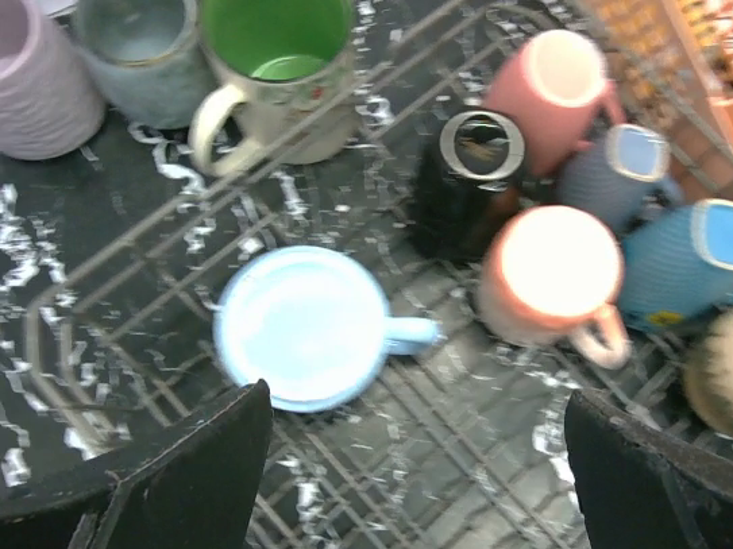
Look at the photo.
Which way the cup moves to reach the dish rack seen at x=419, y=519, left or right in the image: left.
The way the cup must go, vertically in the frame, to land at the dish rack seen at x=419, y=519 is down.
